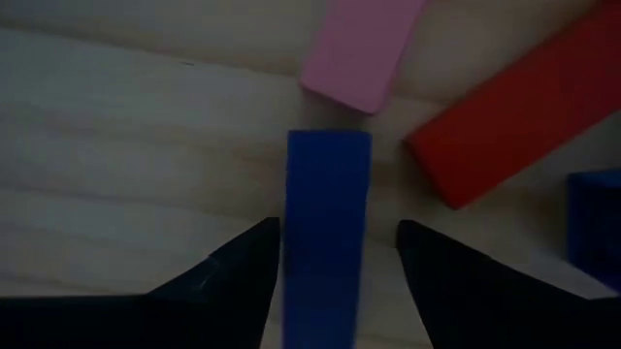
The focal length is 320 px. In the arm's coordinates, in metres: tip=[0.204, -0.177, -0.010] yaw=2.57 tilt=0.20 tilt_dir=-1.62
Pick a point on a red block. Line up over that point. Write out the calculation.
Red block: pixel (553, 95)
Spot straight below the gripper: (344, 230)
Offset right in the picture ≈ 0.058 m
Offset up in the picture ≈ 0.045 m
Picture right, in the arm's axes = (cos(yaw), sin(yaw)) = (cos(2.57), sin(2.57)) = (-0.841, 0.541)
Picture up, in the arm's axes = (-sin(yaw), cos(yaw)) = (-0.541, -0.841)
Move = offset right × picture right + offset up × picture up = 0.058 × (-0.841, 0.541) + 0.045 × (-0.541, -0.841) = (-0.073, -0.006) m
Goal = tip + move = (0.204, -0.177) + (-0.073, -0.006) = (0.131, -0.183) m
Distance to move = √((-0.073)² + (-0.006)²) = 0.073 m
Lined up already (within 0.02 m)? 0.073 ≥ 0.02, so no
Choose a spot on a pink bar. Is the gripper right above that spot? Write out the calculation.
Pink bar: pixel (350, 67)
Spot straight below the gripper: (344, 230)
Offset right in the picture ≈ 0.001 m
Offset up in the picture ≈ 0.053 m
Picture right, in the arm's axes = (cos(yaw), sin(yaw)) = (cos(2.57), sin(2.57)) = (-0.841, 0.541)
Picture up, in the arm's axes = (-sin(yaw), cos(yaw)) = (-0.541, -0.841)
Move = offset right × picture right + offset up × picture up = 0.001 × (-0.841, 0.541) + 0.053 × (-0.541, -0.841) = (-0.030, -0.044) m
Goal = tip + move = (0.204, -0.177) + (-0.030, -0.044) = (0.174, -0.221) m
Distance to move = √((-0.030)² + (-0.044)²) = 0.053 m
Lined up (within 0.02 m)? 0.053 ≥ 0.02, so no
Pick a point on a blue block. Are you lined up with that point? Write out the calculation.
Blue block: pixel (328, 165)
Spot straight below the gripper: (344, 230)
Offset right in the picture ≈ -0.005 m
Offset up in the picture ≈ 0.026 m
Picture right, in the arm's axes = (cos(yaw), sin(yaw)) = (cos(2.57), sin(2.57)) = (-0.841, 0.541)
Picture up, in the arm's axes = (-sin(yaw), cos(yaw)) = (-0.541, -0.841)
Move = offset right × picture right + offset up × picture up = -0.005 × (-0.841, 0.541) + 0.026 × (-0.541, -0.841) = (-0.010, -0.025) m
Goal = tip + move = (0.204, -0.177) + (-0.010, -0.025) = (0.194, -0.202) m
Distance to move = √((-0.010)² + (-0.025)²) = 0.027 m
Lined up (within 0.02 m)? 0.027 ≥ 0.02, so no
